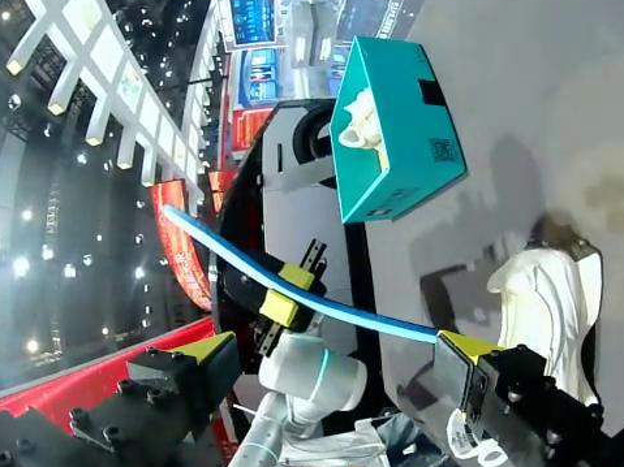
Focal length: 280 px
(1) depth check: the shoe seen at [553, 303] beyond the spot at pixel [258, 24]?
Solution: no
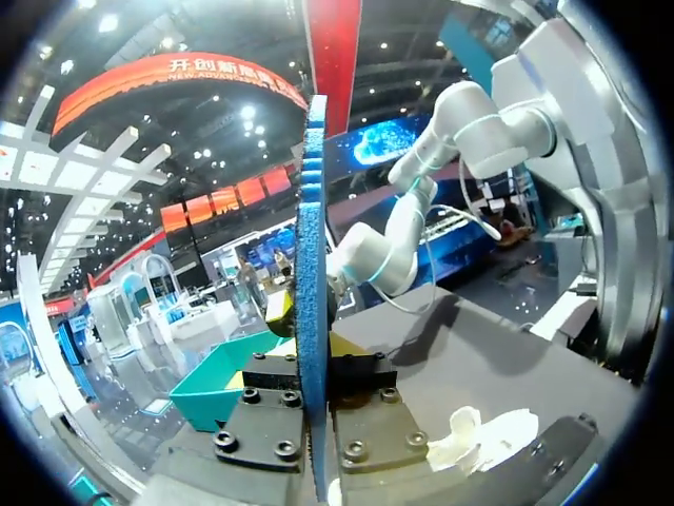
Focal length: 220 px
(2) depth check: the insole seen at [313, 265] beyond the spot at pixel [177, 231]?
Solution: no
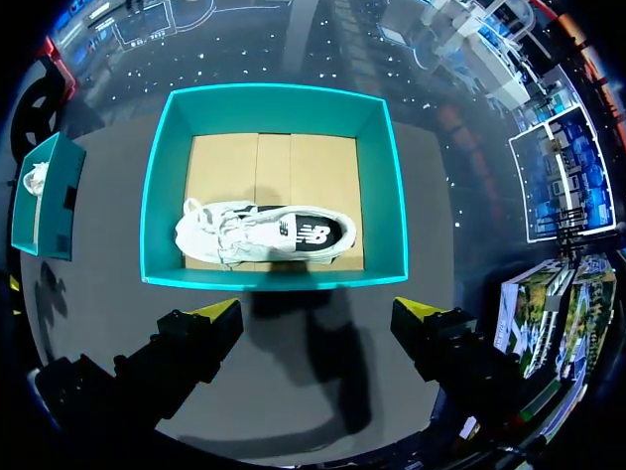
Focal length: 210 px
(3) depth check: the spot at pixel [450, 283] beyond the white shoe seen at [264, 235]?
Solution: yes
